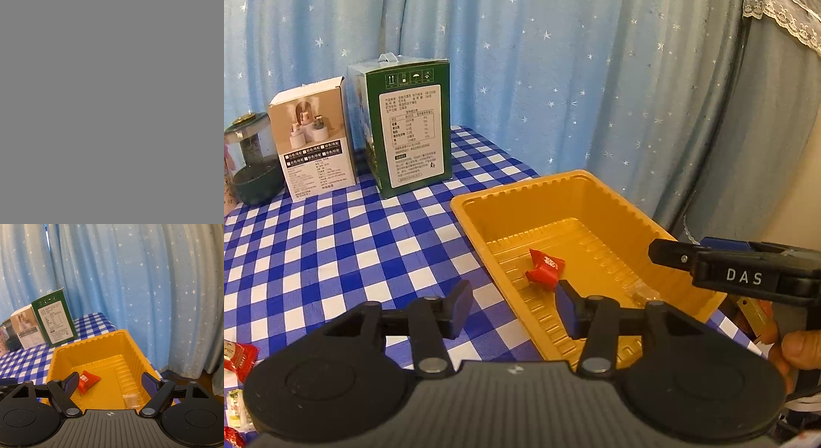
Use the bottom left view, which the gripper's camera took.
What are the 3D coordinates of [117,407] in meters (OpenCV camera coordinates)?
(0.011, 0.139, 0.225)

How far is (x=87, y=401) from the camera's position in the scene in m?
0.25

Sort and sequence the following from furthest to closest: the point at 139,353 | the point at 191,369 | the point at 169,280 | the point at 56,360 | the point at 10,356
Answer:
the point at 191,369
the point at 169,280
the point at 10,356
the point at 56,360
the point at 139,353

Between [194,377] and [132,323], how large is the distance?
800 millimetres

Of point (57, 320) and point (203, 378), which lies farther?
point (203, 378)

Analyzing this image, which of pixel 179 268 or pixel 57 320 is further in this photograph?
pixel 179 268

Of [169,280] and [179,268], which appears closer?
[179,268]

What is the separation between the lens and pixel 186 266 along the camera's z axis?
597 millimetres

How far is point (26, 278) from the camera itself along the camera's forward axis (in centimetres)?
66.3

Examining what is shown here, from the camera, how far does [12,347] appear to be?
527 mm

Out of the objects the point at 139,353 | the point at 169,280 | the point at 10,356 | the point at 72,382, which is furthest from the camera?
the point at 169,280

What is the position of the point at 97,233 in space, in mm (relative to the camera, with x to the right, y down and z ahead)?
(-75, -568, 550)

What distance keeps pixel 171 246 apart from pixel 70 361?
2.563 feet

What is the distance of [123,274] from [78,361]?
554 mm

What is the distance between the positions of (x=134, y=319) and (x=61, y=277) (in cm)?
52.1

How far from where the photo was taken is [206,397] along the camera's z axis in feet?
0.20

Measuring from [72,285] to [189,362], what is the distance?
3.434 ft

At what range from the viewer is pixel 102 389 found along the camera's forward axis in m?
0.27

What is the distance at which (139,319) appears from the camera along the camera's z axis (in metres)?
0.82

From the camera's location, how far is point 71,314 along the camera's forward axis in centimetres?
72.3

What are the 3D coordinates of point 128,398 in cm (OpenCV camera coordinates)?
(3.3, 12.2, 23.1)

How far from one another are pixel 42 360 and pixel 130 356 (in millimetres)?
315

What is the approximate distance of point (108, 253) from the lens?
0.61 metres
